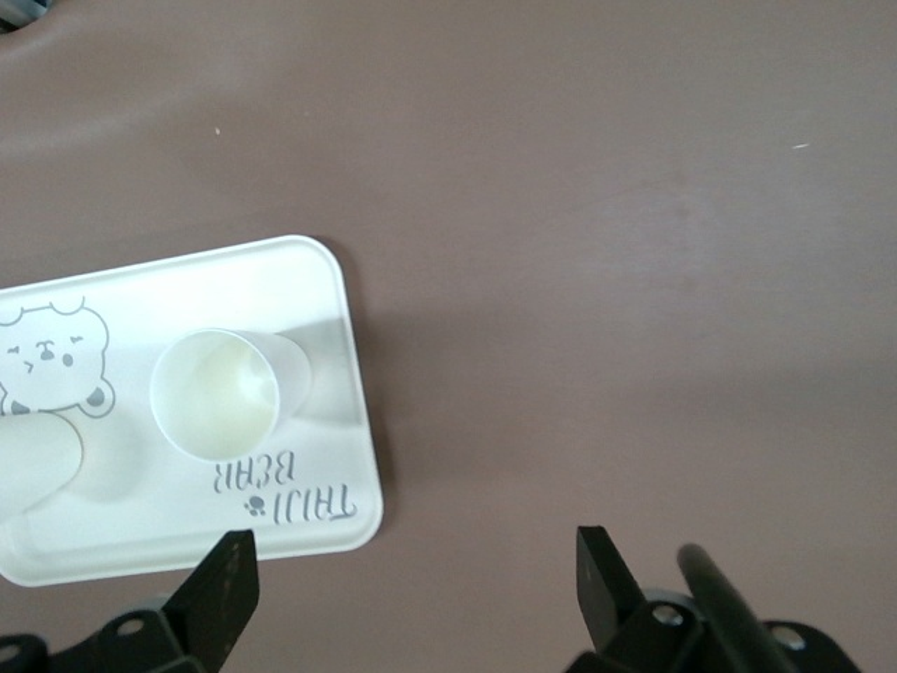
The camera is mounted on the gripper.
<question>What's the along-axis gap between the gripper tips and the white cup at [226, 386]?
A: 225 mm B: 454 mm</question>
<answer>A</answer>
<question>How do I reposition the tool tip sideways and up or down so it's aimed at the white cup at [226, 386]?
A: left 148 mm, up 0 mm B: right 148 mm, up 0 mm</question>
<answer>A</answer>
